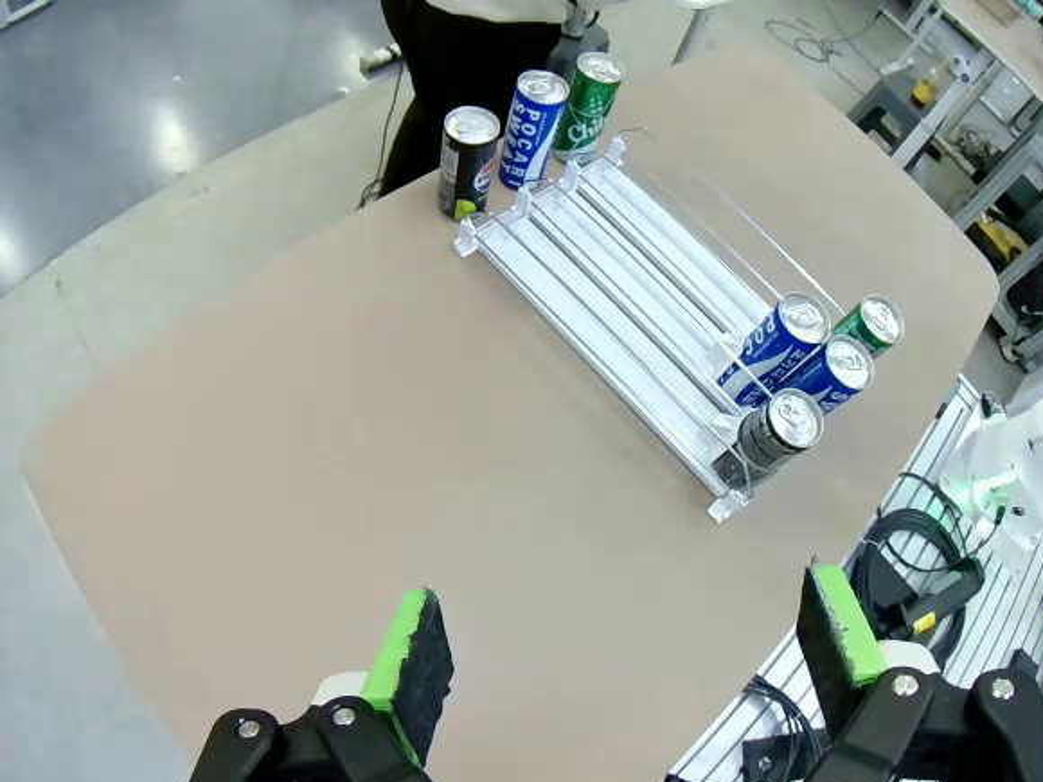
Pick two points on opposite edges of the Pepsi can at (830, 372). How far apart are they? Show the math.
Actual span ≈ 5.2 cm
Edges: (813, 352), (853, 397)
Span in pixels = √((853 - 813)² + (397 - 352)²) = 60 px
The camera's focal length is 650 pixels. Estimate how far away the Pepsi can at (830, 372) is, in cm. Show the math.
Depth = focal length × actual span / span in pixels = 650 × 5.2 / 60 = 56.3 cm
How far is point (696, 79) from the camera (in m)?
0.869
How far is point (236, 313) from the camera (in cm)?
55.4
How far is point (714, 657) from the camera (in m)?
0.541
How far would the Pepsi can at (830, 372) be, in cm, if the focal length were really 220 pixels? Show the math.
Depth = focal length × actual span / span in pixels = 220 × 5.2 / 60 = 19.1 cm
